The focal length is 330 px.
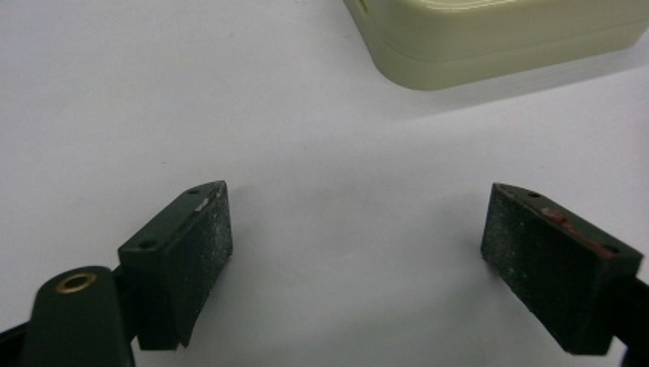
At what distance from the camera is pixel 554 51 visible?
13.0 cm

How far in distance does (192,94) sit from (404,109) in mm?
84

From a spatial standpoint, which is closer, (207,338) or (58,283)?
(58,283)

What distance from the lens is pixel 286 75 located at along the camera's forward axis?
13.6 centimetres

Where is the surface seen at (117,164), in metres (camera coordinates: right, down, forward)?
(-0.074, -0.007, 0.117)

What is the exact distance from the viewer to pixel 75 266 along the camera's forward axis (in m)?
0.10

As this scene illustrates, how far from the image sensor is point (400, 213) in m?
0.11

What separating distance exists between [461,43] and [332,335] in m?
0.10

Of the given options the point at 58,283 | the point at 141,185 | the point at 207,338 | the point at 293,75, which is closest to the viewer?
the point at 58,283

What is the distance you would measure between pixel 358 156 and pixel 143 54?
0.10 metres

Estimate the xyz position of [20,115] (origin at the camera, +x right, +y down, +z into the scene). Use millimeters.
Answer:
(-118, -27, 128)

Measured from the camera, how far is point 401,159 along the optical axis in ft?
0.38

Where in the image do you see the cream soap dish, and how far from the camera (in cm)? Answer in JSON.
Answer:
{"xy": [496, 42], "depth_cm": 11.9}

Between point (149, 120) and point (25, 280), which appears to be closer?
point (25, 280)

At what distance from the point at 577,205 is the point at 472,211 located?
35 millimetres

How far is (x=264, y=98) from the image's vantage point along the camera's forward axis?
13.0 centimetres

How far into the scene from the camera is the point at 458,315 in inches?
3.65

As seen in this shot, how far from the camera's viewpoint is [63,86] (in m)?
0.13
